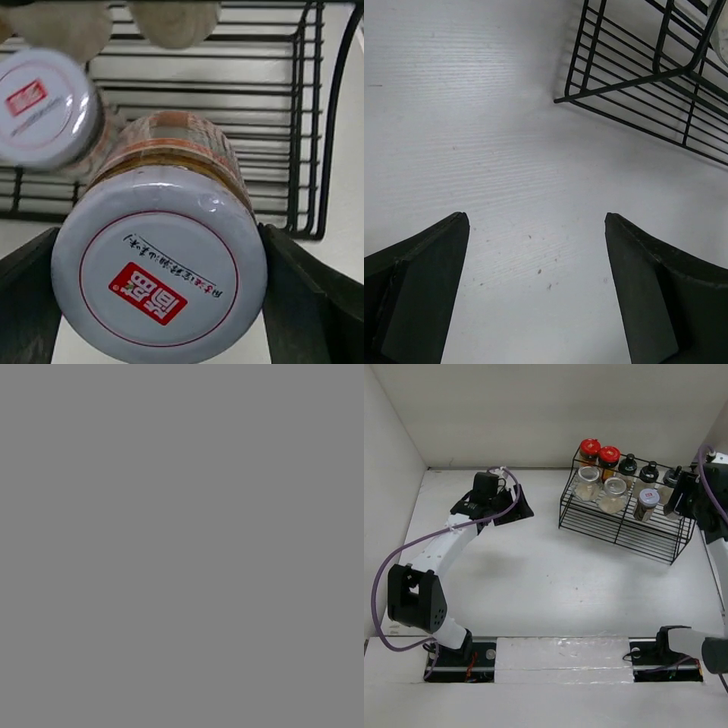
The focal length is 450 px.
(1) Quick one: depth of the ninth jar near [160, 287]?
A) 12.0 cm
B) 21.5 cm
C) 6.7 cm
Solution: A
(2) Distance from camera to the surface at [55, 82] minus distance to the surface at [61, 288]: what is it?
A) 5.3 cm
B) 2.8 cm
C) 10.1 cm
Solution: C
(3) How far does the camera sit from the surface at [38, 256]?
A) 21.6 cm
B) 40.6 cm
C) 6.2 cm
D) 11.5 cm
Solution: D
(4) What is the distance between the camera and the surface at [37, 185]?
A) 31.7 cm
B) 14.8 cm
C) 21.6 cm
D) 46.5 cm
Solution: D
(5) please estimate depth for the surface at [214, 145]
A) 2.3 cm
B) 4.3 cm
C) 14.9 cm
D) 8.0 cm
Solution: C
(6) What's the distance to the surface at [230, 252] from the camera position?
A) 3.6 cm
B) 2.0 cm
C) 6.5 cm
D) 11.6 cm
Solution: D
(7) Estimate the camera's range to the surface at [361, 114].
A) 22.9 cm
B) 44.3 cm
Solution: B
(8) I'm wondering how far the ninth jar near [160, 287] is from the surface at [361, 114].
A) 314.3 cm
B) 155.9 cm
C) 38.3 cm
D) 77.3 cm
Solution: C
